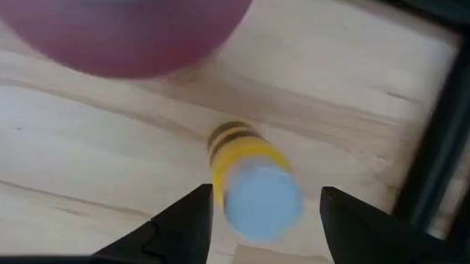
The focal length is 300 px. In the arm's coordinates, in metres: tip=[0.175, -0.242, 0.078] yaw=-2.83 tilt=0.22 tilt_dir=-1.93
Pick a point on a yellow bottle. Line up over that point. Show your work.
Yellow bottle: at (245, 167)
Where the gripper would land: (269, 197)
Offset right in the image ≈ -0.009 m
Offset up in the image ≈ 0.012 m
Image right, in the arm's axes = (cos(yaw), sin(yaw)) = (cos(-2.83), sin(-2.83)) = (-0.952, -0.307)
Image up, in the arm's axes = (-sin(yaw), cos(yaw)) = (0.307, -0.952)
Move = offset right · image right + offset up · image up = -0.009 · (-0.952, -0.307) + 0.012 · (0.307, -0.952) = (0.012, -0.009) m
Target = tip + move = (0.175, -0.242) + (0.012, -0.009) = (0.187, -0.251) m
Distance to move = √(0.012² + (-0.009)²) = 0.015 m
Lined up to begin with (within 0.02 m)? 0.015 < 0.02, so yes
